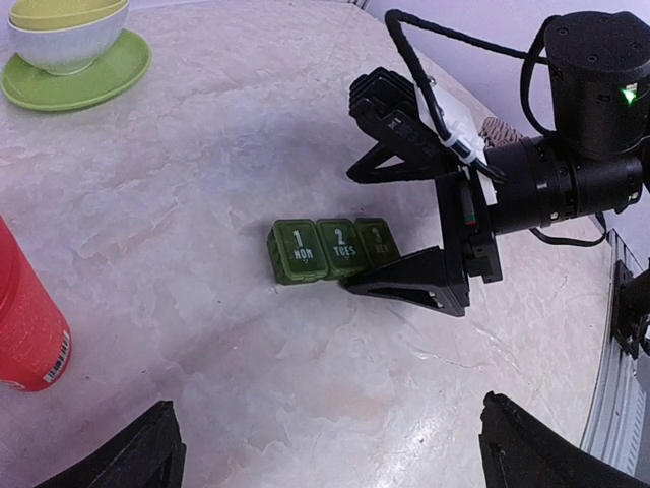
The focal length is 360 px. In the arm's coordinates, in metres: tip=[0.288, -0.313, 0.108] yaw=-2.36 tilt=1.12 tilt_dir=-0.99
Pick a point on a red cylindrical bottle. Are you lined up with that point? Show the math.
Red cylindrical bottle: pixel (35, 330)
Where the gripper would land if lowered straight down: (260, 443)
Error right in the image: about -0.109 m
Error up in the image: about 0.022 m
Image right, in the arm's axes = (cos(yaw), sin(yaw)) = (cos(-2.36), sin(-2.36)) = (-0.710, -0.704)
Image up, in the arm's axes = (-sin(yaw), cos(yaw)) = (0.704, -0.710)
Move = error right * image right + error up * image up = -0.109 * (-0.710, -0.704) + 0.022 * (0.704, -0.710) = (0.093, 0.061) m
Goal = tip + move = (0.288, -0.313) + (0.093, 0.061) = (0.381, -0.252) m
Distance to move = sqrt(0.093^2 + 0.061^2) = 0.111 m
Lined up (within 0.02 m)? 0.111 >= 0.02, so no
